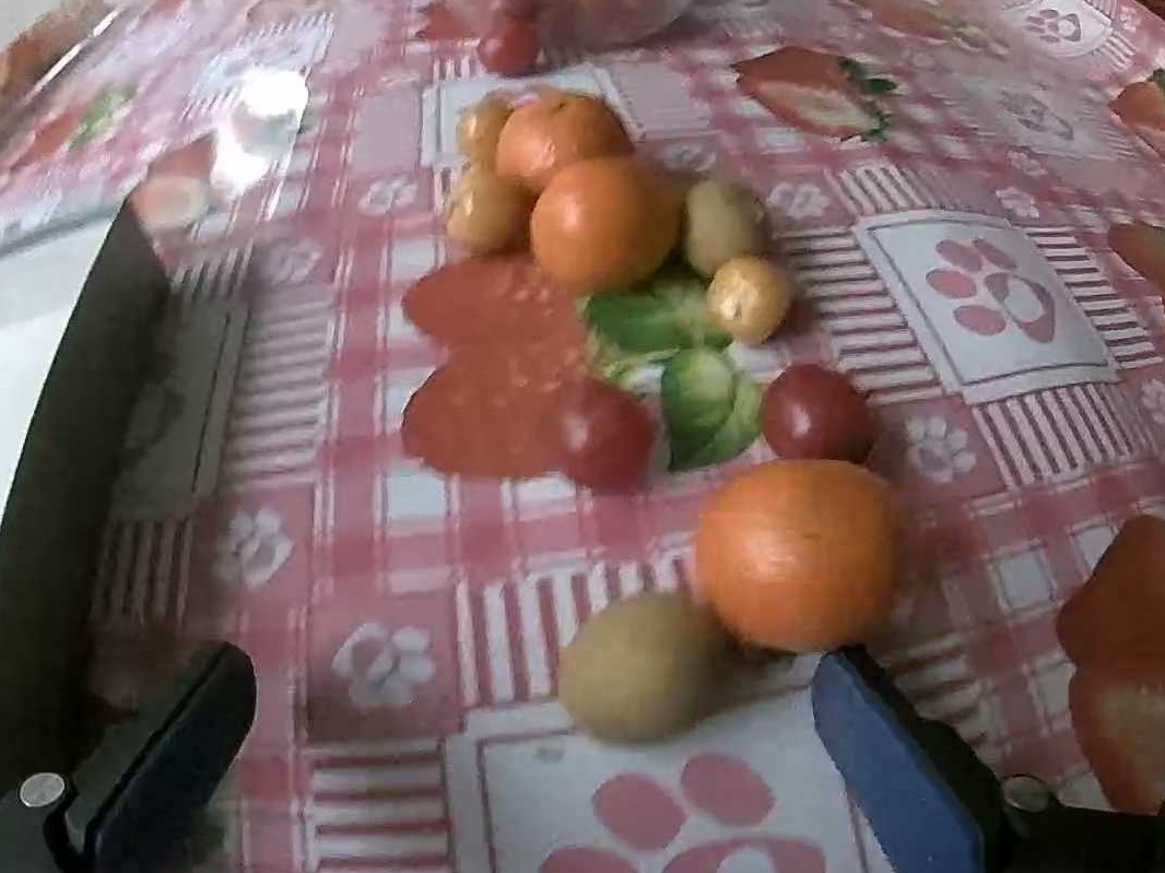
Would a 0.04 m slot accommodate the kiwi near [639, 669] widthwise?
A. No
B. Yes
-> B. Yes
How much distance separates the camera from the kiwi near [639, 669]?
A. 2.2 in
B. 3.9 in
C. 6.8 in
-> B. 3.9 in
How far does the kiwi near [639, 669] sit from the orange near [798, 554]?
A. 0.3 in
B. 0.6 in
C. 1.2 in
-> C. 1.2 in
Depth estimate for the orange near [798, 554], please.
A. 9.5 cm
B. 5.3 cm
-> A. 9.5 cm
